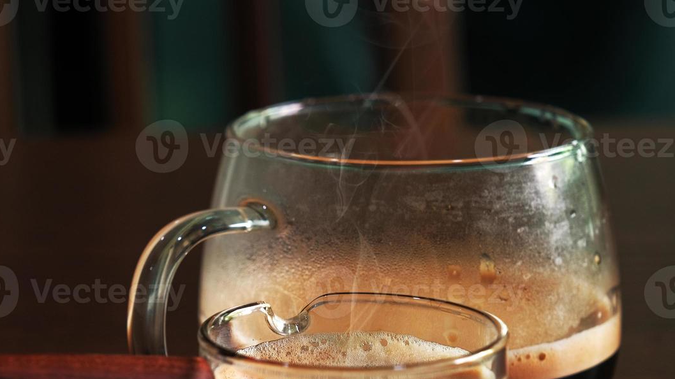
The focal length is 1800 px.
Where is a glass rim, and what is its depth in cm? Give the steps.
Position in the image: (439, 100)
Edge pixels: (229, 125), (591, 131)
Span in pixels = √((591 − 229)² + (131 − 125)²) = 362 px
Real span ≈ 10.0 cm
Depth = focal length × real span / span in pixels = 1800 × 10.0 / 362 = 49.7 cm
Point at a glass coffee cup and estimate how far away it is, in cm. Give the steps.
Position in the image: (417, 228)
Edge pixels: (170, 225), (616, 266)
Span in pixels = √((616 − 170)² + (266 − 225)²) = 448 px
Real span ≈ 11.3 cm
Depth = focal length × real span / span in pixels = 1800 × 11.3 / 448 = 45.4 cm
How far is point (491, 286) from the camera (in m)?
0.45
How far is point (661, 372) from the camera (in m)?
0.53
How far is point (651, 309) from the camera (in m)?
0.59
